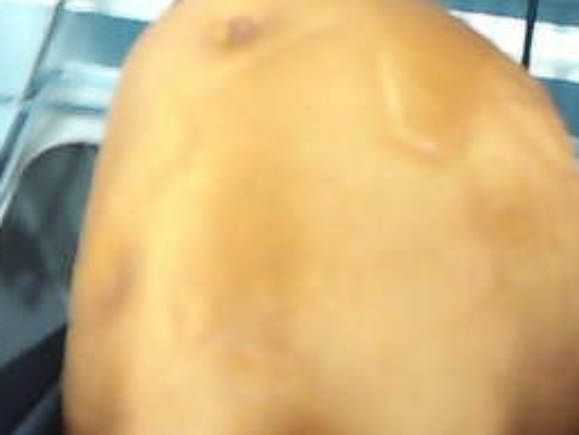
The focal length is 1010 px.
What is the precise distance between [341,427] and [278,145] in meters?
0.024

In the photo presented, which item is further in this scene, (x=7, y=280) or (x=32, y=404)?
(x=7, y=280)

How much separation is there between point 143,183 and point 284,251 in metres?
0.016

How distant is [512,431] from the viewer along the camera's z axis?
0.090 metres

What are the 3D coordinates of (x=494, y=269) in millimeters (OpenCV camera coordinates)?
(18, 5, 89)

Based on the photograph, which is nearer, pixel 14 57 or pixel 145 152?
pixel 145 152

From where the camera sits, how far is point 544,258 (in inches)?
3.67

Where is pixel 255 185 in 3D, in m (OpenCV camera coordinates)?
(-0.003, -0.003, 0.087)

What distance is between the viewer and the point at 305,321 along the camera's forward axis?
3.29 inches

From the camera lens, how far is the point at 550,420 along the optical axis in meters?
0.094

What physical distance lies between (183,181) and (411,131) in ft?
0.067

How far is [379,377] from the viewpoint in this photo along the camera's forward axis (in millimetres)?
84

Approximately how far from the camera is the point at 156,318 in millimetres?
87

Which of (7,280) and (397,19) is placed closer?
(397,19)

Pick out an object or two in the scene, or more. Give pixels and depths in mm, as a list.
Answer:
- orange-brown potato (341,312): 84 mm

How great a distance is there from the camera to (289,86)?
0.295 ft

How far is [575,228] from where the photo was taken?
0.097 meters
